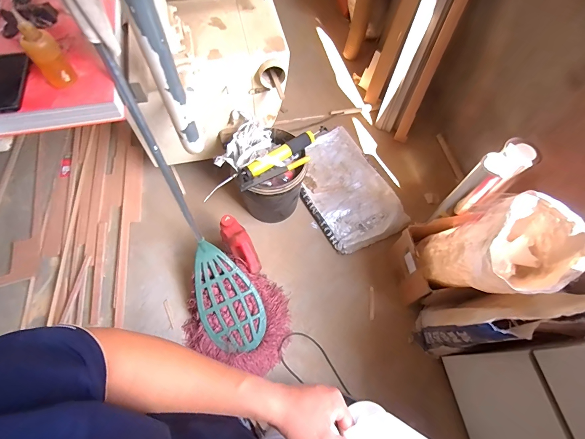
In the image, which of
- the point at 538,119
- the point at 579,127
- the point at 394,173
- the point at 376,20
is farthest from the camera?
the point at 376,20

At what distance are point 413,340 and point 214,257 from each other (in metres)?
0.982

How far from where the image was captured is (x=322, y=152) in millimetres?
1891

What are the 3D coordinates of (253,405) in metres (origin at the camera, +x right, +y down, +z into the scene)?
(-0.045, 0.217, 0.365)

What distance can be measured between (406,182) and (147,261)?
1.507 m

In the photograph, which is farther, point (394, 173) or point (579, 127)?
point (394, 173)

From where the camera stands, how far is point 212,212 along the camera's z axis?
1633 millimetres

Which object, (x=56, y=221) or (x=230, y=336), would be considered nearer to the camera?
(x=230, y=336)

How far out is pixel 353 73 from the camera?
7.061 ft

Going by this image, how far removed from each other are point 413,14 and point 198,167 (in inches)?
52.29

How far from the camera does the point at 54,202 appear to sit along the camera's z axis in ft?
5.431

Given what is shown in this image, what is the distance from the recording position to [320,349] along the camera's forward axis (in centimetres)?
145.2

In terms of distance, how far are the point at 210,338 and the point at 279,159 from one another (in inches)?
32.91

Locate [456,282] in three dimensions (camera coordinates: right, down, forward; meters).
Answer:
(0.600, 0.232, 1.148)

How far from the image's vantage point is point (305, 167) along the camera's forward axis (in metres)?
1.366

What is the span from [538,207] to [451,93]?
1.121m

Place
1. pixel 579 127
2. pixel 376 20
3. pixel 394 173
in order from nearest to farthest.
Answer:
pixel 579 127 < pixel 394 173 < pixel 376 20

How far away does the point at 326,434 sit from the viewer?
35.7cm

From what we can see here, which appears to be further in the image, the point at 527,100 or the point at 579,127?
the point at 527,100

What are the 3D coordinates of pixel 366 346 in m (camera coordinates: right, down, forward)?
(0.343, 0.590, 1.459)

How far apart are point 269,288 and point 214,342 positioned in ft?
1.086

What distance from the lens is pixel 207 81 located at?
1.224m

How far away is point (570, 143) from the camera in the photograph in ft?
3.943
